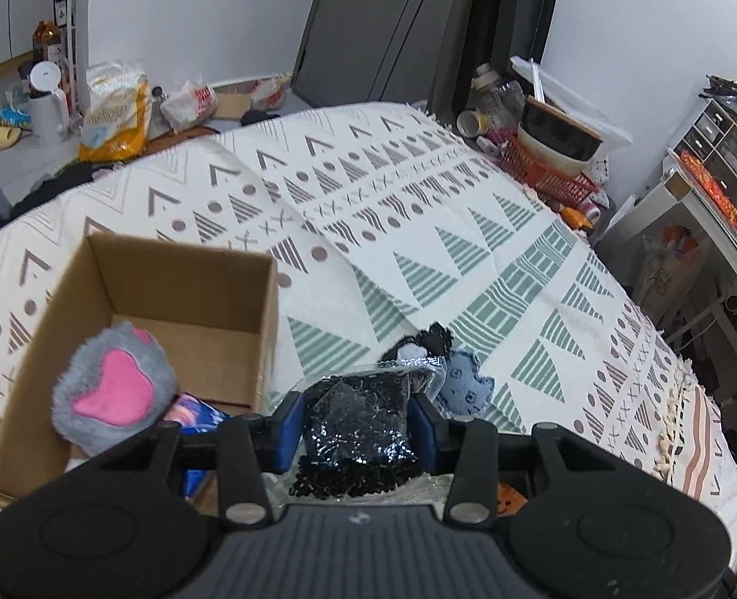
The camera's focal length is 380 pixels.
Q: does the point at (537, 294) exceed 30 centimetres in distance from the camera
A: yes
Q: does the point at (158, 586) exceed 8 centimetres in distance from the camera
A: no
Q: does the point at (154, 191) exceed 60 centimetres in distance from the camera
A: no
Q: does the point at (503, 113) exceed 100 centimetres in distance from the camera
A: no
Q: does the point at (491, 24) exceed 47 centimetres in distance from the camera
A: yes
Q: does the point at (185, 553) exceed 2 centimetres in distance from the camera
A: yes
